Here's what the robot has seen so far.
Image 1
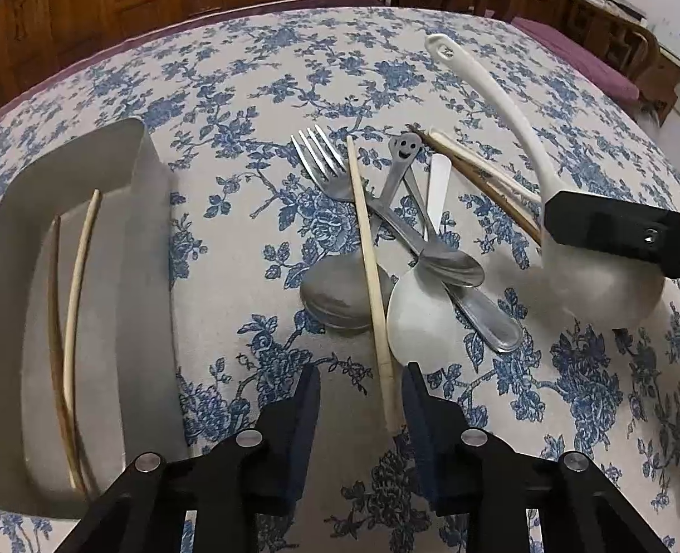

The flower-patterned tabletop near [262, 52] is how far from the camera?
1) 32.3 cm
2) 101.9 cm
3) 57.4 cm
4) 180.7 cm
1
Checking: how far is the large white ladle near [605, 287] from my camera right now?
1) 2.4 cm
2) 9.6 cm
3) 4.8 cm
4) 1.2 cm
2
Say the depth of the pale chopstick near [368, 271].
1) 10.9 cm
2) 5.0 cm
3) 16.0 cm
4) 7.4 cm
3
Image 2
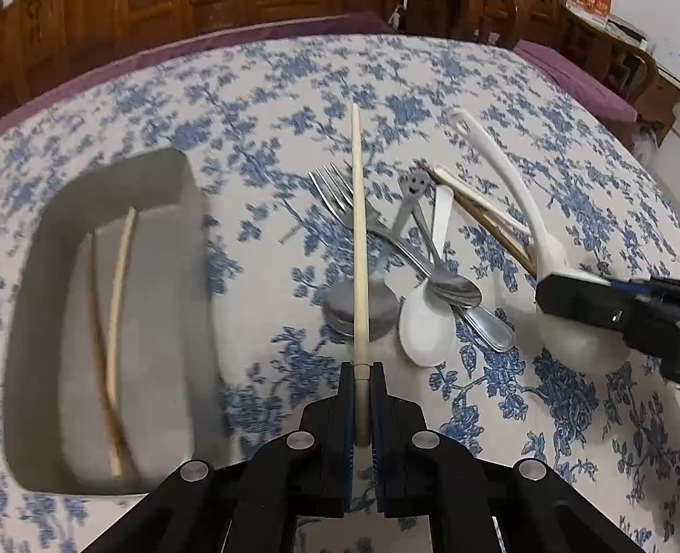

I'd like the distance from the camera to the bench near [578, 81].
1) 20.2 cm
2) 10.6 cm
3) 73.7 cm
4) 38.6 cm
3
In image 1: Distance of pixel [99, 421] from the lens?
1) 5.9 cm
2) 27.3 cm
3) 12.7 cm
3
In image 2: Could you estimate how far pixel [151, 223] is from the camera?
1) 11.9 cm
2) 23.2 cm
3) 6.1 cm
2
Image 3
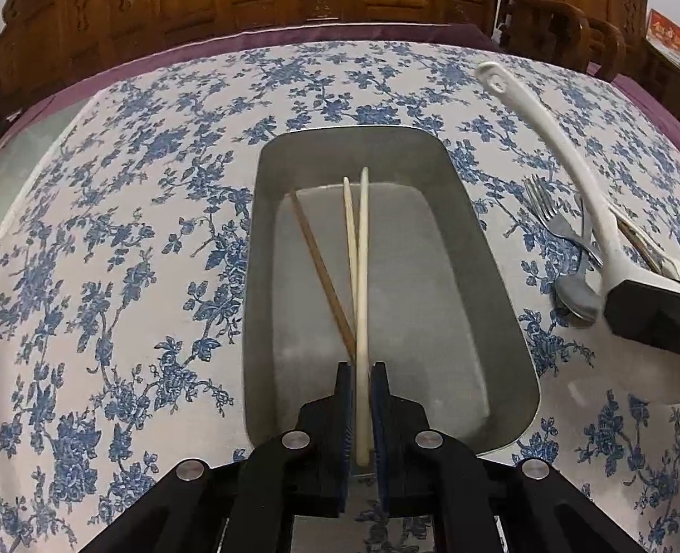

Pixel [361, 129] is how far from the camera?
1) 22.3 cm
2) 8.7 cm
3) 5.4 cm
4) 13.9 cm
1
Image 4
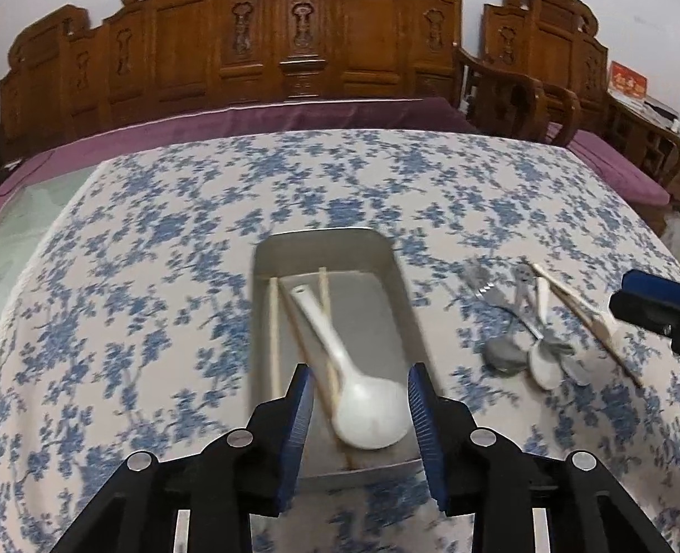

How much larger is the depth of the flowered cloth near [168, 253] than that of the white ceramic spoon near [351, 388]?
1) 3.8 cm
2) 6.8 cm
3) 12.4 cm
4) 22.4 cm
3
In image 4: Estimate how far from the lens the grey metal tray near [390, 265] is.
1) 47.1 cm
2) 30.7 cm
2
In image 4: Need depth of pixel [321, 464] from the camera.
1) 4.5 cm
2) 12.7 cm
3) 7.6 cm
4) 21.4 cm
4
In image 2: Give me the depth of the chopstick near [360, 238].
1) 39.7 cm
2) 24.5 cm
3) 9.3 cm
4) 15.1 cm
4
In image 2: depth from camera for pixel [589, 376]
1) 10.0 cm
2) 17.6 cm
2
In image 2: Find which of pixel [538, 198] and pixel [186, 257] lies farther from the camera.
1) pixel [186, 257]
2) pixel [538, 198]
2
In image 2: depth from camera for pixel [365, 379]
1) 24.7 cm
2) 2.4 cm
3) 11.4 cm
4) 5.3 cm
3
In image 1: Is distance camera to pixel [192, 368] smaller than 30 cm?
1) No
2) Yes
2
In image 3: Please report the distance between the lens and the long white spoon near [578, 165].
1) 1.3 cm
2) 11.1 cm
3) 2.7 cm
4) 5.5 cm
2
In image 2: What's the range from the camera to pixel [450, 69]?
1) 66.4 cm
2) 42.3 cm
2
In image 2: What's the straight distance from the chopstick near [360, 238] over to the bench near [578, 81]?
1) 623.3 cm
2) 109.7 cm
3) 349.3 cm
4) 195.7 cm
2
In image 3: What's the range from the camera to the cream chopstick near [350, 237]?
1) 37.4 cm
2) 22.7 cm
2
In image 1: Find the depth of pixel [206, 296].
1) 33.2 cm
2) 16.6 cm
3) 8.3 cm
2
